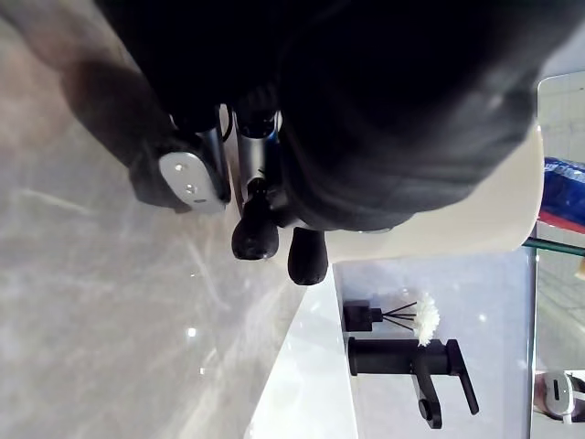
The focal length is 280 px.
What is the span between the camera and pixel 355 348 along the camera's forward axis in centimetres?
45.5

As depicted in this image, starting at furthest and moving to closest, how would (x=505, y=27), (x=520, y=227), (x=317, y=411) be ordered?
(x=317, y=411) > (x=520, y=227) > (x=505, y=27)

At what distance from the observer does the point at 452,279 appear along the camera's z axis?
430 mm

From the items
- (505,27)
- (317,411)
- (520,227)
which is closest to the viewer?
(505,27)

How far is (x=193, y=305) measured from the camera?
0.109 m

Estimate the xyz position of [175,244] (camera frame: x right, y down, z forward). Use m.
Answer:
(-0.049, 0.005, 0.108)

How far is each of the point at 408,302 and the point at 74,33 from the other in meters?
0.482

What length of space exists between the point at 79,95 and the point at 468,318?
1.719ft

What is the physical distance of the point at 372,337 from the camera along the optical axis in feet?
1.565

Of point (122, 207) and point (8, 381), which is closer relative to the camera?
point (8, 381)

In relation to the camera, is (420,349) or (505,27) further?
(420,349)

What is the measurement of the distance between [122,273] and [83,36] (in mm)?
67

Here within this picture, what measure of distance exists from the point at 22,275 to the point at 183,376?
0.234 feet

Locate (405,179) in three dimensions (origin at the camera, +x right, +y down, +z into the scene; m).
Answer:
(0.020, -0.010, 0.052)

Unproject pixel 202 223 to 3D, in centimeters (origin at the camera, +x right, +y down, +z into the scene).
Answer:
(-4.1, -0.3, 11.6)

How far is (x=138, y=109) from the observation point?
0.091 meters

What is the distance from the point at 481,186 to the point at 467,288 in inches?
15.11

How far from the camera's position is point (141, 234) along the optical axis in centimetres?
10.0

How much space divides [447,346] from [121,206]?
1.599ft

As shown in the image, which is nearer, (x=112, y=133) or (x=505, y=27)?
(x=505, y=27)

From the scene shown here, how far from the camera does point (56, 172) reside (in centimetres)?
6.6

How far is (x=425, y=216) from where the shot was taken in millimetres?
118

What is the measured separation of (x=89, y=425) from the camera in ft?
0.232
